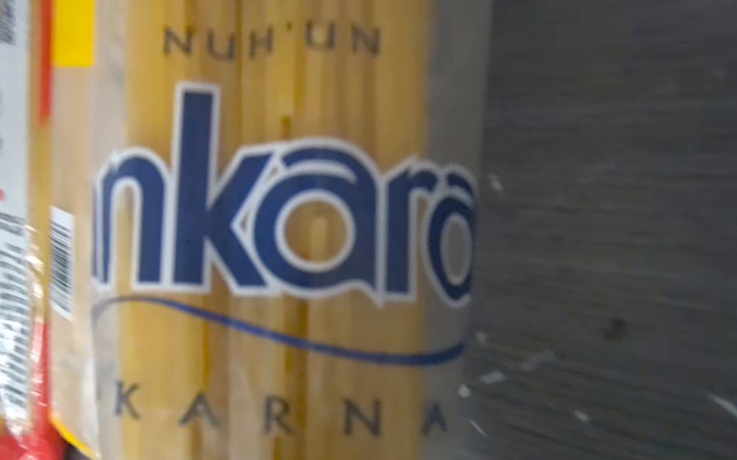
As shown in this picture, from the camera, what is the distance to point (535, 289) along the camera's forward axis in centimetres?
12.2

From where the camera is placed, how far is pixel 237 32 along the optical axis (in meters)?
0.07

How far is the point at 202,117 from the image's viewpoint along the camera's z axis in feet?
0.20

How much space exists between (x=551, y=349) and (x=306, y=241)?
3.14 inches

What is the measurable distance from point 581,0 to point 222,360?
99 millimetres

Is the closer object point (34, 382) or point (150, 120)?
point (150, 120)

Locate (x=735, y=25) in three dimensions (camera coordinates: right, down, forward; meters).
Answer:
(0.060, -0.032, 0.106)

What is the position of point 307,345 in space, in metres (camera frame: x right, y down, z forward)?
(-0.008, 0.013, 0.060)

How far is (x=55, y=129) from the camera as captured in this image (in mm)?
167

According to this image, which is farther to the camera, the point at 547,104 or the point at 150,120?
the point at 547,104

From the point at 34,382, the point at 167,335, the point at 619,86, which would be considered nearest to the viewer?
the point at 167,335

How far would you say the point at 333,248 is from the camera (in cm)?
6.2

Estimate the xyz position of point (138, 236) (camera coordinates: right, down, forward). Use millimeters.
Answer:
(-28, 1, 58)

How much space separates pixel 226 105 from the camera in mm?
63

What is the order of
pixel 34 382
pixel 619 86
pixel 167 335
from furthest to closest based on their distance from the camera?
pixel 34 382
pixel 619 86
pixel 167 335

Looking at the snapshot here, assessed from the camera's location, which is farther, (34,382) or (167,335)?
(34,382)

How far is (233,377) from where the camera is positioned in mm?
58

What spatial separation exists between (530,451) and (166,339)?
98mm

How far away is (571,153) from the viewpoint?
11.8 cm

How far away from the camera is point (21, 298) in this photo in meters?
0.18

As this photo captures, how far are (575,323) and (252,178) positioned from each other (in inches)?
3.33

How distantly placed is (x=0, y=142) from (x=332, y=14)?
17.4cm
